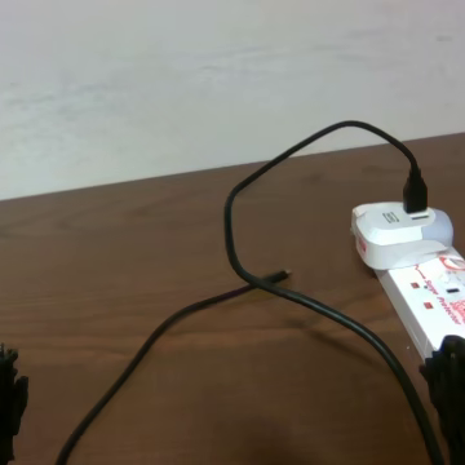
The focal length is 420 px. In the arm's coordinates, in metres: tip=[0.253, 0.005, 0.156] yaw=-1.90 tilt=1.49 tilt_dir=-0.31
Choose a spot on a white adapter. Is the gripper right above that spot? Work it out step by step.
White adapter: at (444, 302)
Going straight down, the gripper lands: below the image
Error right in the image ~ 0.137 m
Error up in the image ~ 0.162 m
Image right, in the arm's axes = (cos(yaw), sin(yaw)) = (cos(-1.90), sin(-1.90)) = (-0.323, -0.946)
Image up, in the arm's axes = (-sin(yaw), cos(yaw)) = (0.946, -0.323)
Move = error right * image right + error up * image up = 0.137 * (-0.323, -0.946) + 0.162 * (0.946, -0.323) = (0.109, -0.182) m
New position = tip + move = (0.253, 0.005) + (0.109, -0.182) = (0.362, -0.177) m
Distance to move = sqrt(0.109**2 + (-0.182)**2) = 0.212 m
Lined up (within 0.02 m)? 0.212 >= 0.02, so no
